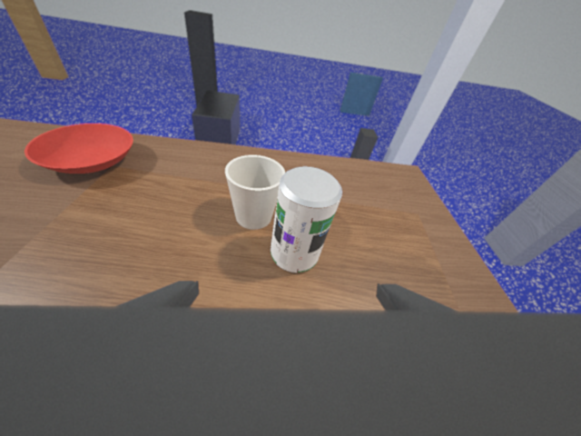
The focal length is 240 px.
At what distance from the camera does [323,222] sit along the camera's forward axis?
25.0 cm

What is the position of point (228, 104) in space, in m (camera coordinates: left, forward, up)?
(0.412, 1.611, 0.748)

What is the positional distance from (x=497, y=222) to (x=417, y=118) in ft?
2.77

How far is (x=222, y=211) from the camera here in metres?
0.38

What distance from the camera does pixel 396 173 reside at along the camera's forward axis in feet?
1.72

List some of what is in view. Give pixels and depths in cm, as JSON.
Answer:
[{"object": "can", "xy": [303, 217], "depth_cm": 24.1}, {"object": "bowl", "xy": [80, 148], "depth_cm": 42.7}, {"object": "cup", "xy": [252, 200], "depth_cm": 30.5}]

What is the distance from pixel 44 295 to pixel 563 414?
0.37 meters

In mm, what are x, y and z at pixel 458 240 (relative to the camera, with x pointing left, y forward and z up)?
(-278, 402, -37)

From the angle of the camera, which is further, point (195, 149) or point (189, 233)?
point (195, 149)

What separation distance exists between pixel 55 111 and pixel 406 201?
244.8cm

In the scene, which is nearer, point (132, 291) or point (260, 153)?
point (132, 291)

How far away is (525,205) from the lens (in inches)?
47.84

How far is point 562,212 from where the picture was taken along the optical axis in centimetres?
106.1

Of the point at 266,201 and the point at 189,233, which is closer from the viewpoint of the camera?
the point at 266,201

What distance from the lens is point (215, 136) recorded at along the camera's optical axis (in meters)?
1.55

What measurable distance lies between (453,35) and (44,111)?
2.63 meters

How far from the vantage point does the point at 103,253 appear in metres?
0.30

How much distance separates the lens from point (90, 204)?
34.8 centimetres
